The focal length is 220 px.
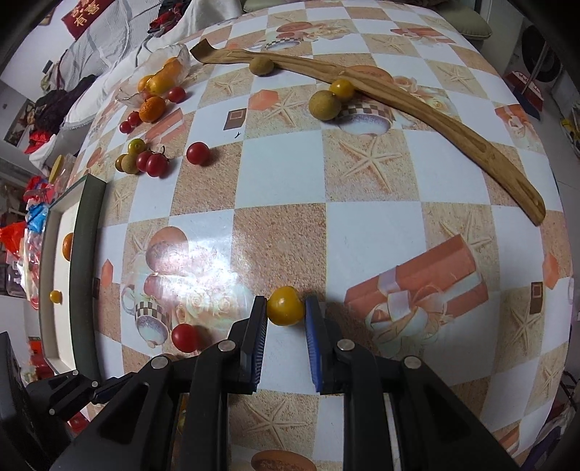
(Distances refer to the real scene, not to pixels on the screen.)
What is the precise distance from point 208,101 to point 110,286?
0.231 m

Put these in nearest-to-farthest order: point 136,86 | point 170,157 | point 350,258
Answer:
point 350,258 < point 170,157 < point 136,86

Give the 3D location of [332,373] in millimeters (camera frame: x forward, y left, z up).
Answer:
(69, -17, -44)

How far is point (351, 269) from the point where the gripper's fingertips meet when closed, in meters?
0.046

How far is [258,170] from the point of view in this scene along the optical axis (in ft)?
0.534

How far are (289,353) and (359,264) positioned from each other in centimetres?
7.2

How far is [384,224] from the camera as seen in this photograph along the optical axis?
0.434 ft

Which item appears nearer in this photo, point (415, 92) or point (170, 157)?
point (415, 92)

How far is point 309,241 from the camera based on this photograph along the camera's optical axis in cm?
14.3

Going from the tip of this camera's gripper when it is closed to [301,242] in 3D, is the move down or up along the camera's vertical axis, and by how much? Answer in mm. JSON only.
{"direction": "up", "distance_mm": 39}

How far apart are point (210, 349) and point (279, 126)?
0.169 meters

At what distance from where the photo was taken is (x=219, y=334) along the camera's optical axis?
0.145 m

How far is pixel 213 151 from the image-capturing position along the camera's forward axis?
0.587 feet

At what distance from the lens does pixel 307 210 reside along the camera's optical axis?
14.7 centimetres

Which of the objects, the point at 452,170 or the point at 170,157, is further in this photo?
the point at 170,157

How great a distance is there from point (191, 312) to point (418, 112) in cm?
23.9

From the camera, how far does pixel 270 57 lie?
7.15 inches

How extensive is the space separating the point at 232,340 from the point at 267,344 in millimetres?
60

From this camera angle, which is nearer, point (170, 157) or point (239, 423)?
point (239, 423)

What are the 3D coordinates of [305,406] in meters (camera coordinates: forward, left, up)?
(0.121, -0.014, -0.106)

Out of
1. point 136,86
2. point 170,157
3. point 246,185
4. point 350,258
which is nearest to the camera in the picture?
point 350,258

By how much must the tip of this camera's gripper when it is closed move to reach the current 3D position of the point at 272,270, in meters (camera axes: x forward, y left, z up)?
(0.016, 0.009, 0.022)

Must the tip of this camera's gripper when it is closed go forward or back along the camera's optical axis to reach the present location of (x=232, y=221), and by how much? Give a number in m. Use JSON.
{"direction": "forward", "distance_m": 0.030}

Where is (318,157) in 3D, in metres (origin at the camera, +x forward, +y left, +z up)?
(0.152, -0.025, 0.066)

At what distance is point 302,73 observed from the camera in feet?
0.562

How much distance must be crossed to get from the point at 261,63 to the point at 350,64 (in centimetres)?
9.2

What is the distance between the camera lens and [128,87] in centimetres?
21.8
